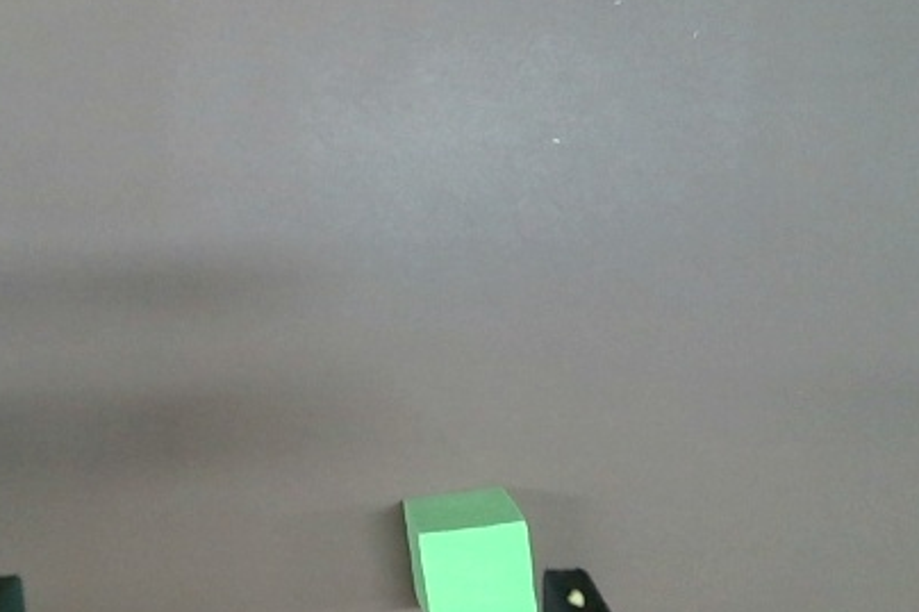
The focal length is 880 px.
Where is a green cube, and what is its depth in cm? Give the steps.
Position in the image: (467, 538)
Edge pixels: (411, 570), (529, 555)
Apparent span = √((529 - 411)² + (570 - 555)²) = 119 px
Actual span ≈ 6.4 cm
Distance = focal length · actual span / apparent span = 880 · 6.4 / 119 = 47.3 cm
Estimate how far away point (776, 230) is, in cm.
52.2
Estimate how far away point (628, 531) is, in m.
0.533
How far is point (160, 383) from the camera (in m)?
0.516
